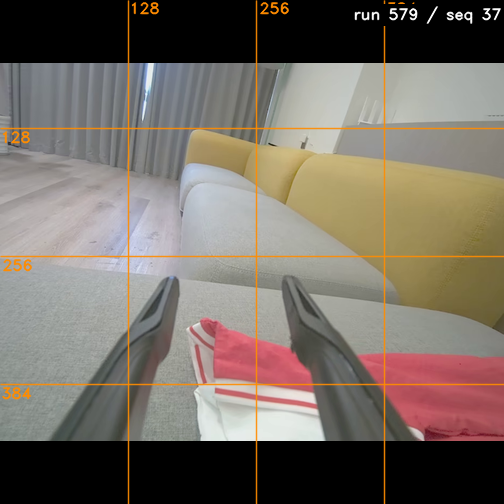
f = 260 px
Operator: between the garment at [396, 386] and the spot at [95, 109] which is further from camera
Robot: The spot at [95, 109].
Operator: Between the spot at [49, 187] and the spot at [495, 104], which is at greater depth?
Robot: The spot at [49, 187].
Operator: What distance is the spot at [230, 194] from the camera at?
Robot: About 1.25 m.
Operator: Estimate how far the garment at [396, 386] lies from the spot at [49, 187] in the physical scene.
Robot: About 2.30 m.
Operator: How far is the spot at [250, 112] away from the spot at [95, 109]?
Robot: About 1.87 m.
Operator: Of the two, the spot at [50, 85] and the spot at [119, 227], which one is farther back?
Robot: The spot at [50, 85].
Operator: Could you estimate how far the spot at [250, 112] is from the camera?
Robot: About 3.41 m.
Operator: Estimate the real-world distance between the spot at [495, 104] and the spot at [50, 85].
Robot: About 3.88 m.
